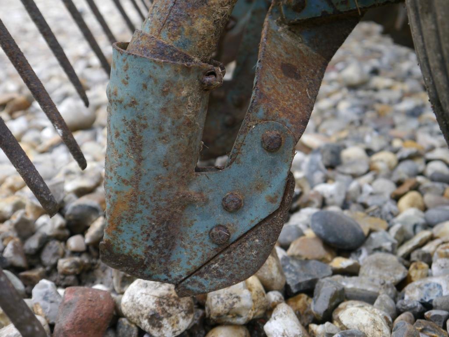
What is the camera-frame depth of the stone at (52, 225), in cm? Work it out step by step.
Opposite edges: (36, 230), (68, 230)
Real span across the line of sight ~ 3.1 cm
Span in pixels = 68 - 36 = 32 px
Focal length ~ 620 px
Depth = focal length * real span / span in pixels = 620 * 3.1 / 32 = 60.1 cm
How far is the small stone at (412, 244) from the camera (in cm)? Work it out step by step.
Opposite edges: (398, 256), (431, 231)
Real span across the line of sight ~ 3.7 cm
Span in pixels = sqrt((431 - 398)**2 + (256 - 231)**2) = 41 px
Depth = focal length * real span / span in pixels = 620 * 3.7 / 41 = 56.0 cm
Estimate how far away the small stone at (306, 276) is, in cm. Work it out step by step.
Opposite edges: (283, 273), (332, 273)
Real span across the line of sight ~ 4.0 cm
Span in pixels = 332 - 283 = 49 px
Depth = focal length * real span / span in pixels = 620 * 4.0 / 49 = 50.6 cm
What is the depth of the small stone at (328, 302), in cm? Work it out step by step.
Opposite edges: (326, 277), (326, 320)
Real span across the line of sight ~ 3.3 cm
Span in pixels = 320 - 277 = 43 px
Depth = focal length * real span / span in pixels = 620 * 3.3 / 43 = 47.6 cm
